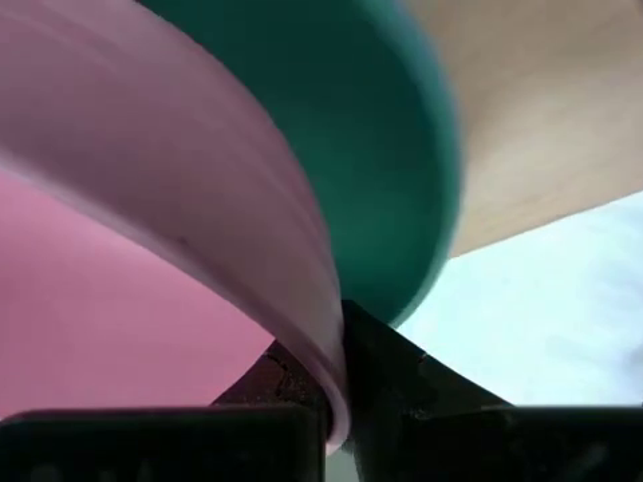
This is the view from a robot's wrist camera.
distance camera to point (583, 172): 0.18 meters
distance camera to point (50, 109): 0.05 meters
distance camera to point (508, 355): 0.42 meters
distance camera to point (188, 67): 0.07 meters
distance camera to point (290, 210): 0.08 meters
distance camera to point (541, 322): 0.39 meters
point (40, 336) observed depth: 0.14 meters
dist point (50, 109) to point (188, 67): 0.03 meters
